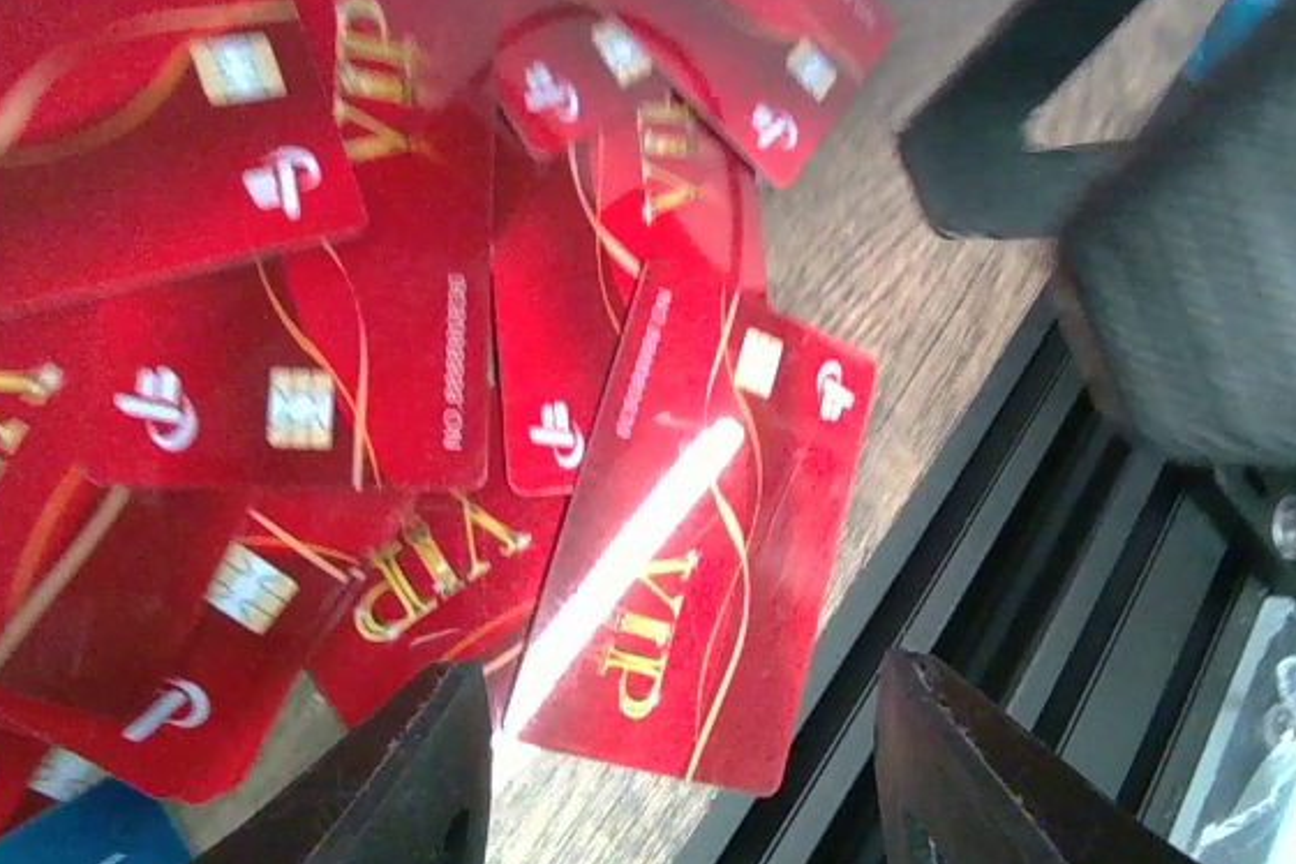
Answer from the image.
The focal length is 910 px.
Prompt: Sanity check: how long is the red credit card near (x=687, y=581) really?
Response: 0.086 metres.

